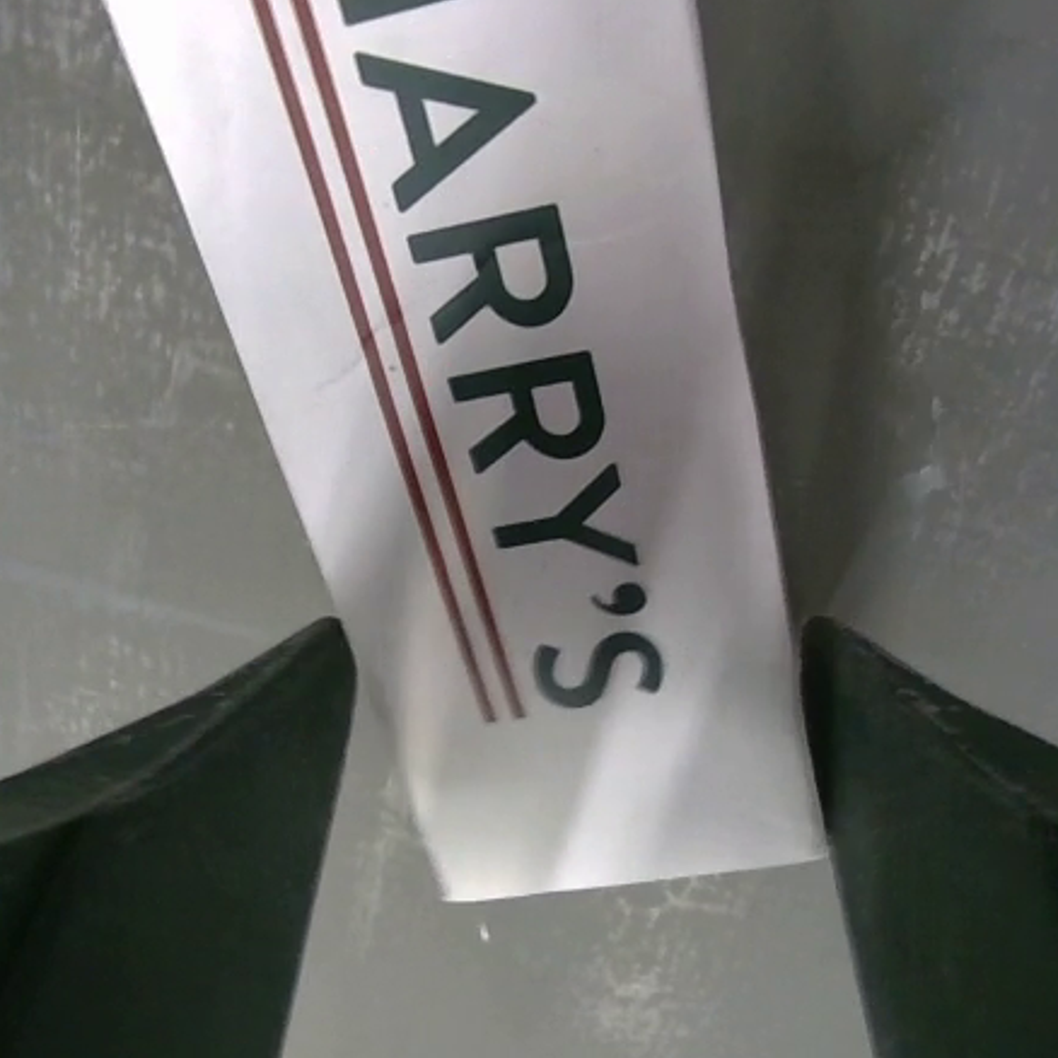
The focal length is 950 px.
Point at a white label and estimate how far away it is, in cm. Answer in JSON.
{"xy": [433, 129], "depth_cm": 9.3}
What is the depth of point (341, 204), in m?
0.10
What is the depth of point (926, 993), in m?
0.10
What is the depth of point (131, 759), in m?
0.09
